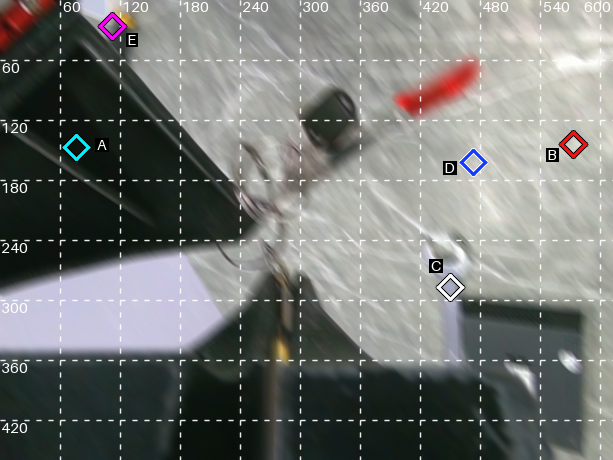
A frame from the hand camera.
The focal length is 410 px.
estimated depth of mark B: 29.3 centimetres.
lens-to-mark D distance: 34.1 centimetres.
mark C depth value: 41.1 centimetres.
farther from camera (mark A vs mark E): Mark E.
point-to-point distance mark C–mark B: 17.4 centimetres.
